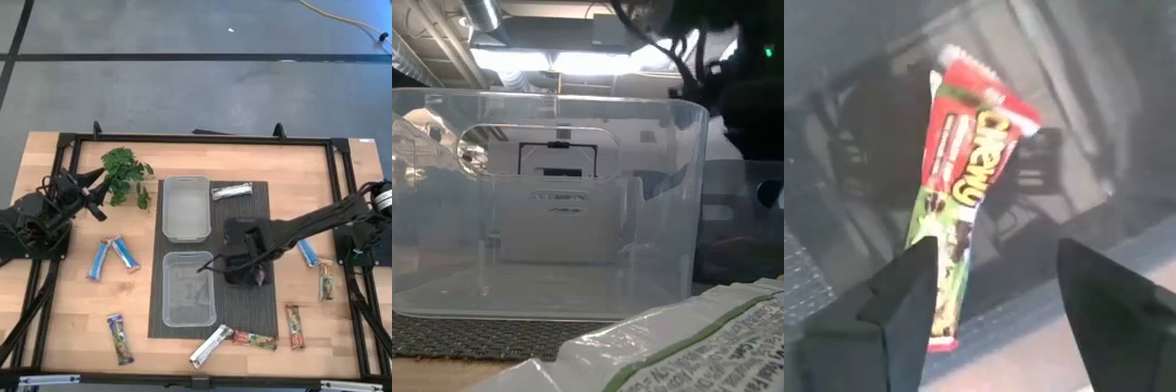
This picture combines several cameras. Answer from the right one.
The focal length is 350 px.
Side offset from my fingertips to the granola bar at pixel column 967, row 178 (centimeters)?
left 1.1
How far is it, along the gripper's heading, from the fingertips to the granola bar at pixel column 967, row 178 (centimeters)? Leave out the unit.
2.4
